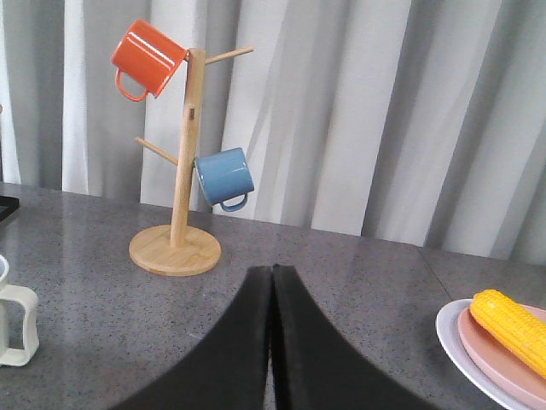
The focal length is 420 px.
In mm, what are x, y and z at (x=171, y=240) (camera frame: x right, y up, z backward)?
(-154, -65, -612)

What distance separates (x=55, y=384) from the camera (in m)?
0.380

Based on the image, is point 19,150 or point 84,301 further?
point 19,150

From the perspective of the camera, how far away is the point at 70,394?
1.228ft

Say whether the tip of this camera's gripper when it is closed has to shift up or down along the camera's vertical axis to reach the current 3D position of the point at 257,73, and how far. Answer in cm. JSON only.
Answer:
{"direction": "up", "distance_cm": 22.4}

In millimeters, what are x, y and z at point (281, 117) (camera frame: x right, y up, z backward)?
(8, 130, -691)

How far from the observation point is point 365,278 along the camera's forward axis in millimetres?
643

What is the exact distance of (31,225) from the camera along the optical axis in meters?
0.621

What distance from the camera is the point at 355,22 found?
0.643 meters

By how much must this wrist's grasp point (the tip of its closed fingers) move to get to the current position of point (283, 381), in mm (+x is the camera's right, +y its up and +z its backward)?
(1, -2, 41)

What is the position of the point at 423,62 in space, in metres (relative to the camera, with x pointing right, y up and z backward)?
(0.235, 0.212, -0.670)

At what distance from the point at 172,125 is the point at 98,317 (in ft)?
1.115

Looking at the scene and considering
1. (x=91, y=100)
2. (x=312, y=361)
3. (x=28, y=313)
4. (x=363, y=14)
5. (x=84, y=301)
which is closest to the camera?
(x=312, y=361)

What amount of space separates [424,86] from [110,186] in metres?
0.570

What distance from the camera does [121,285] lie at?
1.727ft

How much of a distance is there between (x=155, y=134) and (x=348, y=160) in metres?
0.333

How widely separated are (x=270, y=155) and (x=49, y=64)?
0.394 m

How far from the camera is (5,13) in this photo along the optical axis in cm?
62.5

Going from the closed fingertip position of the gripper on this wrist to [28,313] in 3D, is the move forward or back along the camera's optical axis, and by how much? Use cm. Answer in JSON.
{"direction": "forward", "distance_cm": 24.5}

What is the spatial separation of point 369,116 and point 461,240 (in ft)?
1.019

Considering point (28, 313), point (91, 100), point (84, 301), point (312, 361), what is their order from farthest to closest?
point (91, 100)
point (84, 301)
point (28, 313)
point (312, 361)

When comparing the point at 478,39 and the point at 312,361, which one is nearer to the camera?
the point at 312,361

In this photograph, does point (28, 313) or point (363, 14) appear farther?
point (363, 14)

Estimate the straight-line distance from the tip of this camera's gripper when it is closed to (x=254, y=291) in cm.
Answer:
2.4

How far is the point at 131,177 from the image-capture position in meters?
0.765

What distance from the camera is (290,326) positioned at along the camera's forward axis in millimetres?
82

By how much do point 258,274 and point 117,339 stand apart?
395 mm
